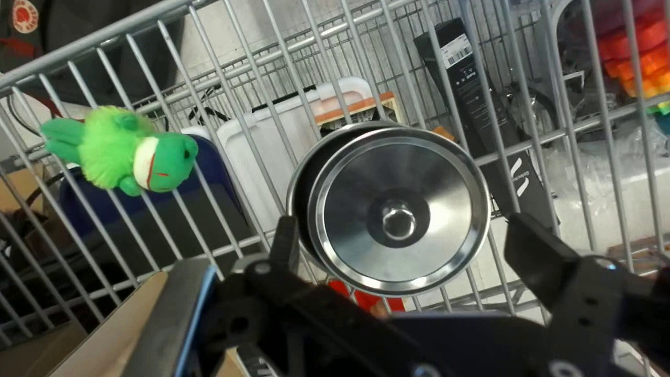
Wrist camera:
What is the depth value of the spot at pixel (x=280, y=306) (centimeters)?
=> 9.6
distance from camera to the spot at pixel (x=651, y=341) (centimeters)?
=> 11.4
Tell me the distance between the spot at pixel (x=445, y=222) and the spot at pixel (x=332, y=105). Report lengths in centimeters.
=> 46.2
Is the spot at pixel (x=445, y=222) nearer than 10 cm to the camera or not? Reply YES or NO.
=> NO.
